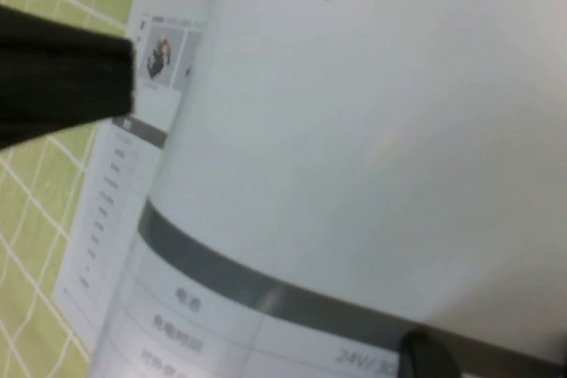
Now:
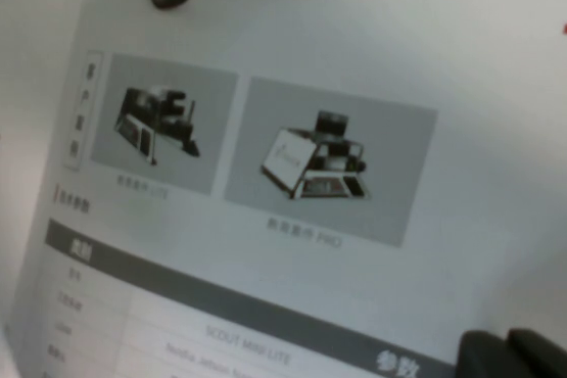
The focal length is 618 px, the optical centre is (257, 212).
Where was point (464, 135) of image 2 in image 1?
out of view
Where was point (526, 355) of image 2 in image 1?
on the gripper
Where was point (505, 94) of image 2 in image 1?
out of view
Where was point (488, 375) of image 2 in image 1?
on the gripper
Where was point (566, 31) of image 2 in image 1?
out of view
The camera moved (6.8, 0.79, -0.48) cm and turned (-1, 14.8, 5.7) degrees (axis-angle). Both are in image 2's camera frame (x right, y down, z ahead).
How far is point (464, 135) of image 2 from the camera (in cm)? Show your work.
Match in image 1: out of view, so can't triangulate
Estimated depth: about 12.5 cm
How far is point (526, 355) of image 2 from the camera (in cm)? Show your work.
Match in image 1: it moves with the camera, so can't triangulate
Estimated depth: about 10.5 cm
